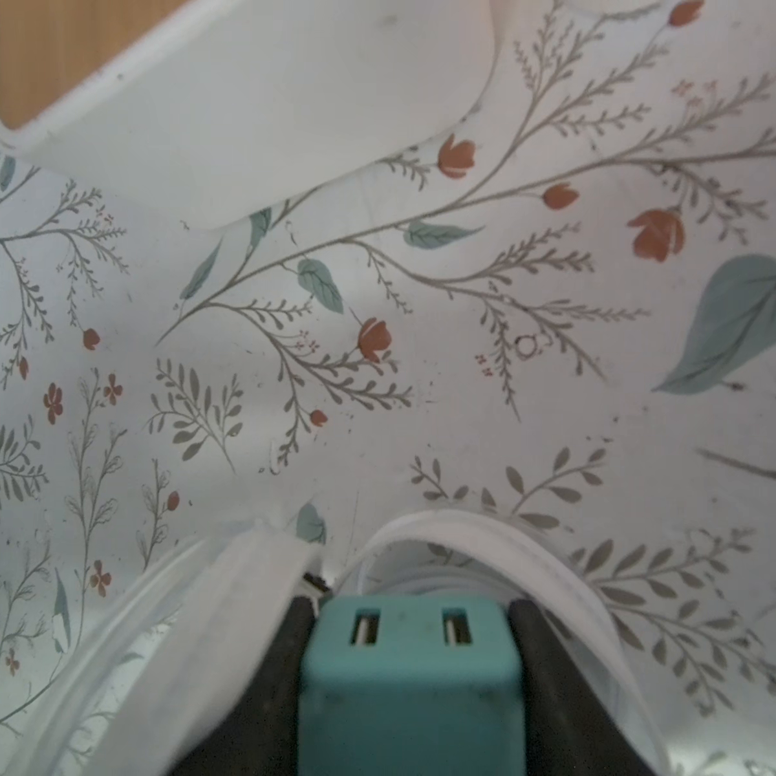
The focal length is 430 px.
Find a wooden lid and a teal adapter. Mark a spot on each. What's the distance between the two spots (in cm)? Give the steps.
Wooden lid: pixel (53, 39), depth ~ 10.3 cm
Teal adapter: pixel (411, 704), depth ~ 7.0 cm
Gap across the image ~ 15.1 cm
Depth gap = 10.3 - 7.0 = 3.3 cm
Straight-line distance = sqrt(gap across the image**2 + depth gap**2) = sqrt(15.1**2 + 3.3**2) = 15.5 cm
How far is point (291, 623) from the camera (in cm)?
8.5
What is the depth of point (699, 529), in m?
0.097
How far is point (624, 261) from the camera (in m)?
0.104
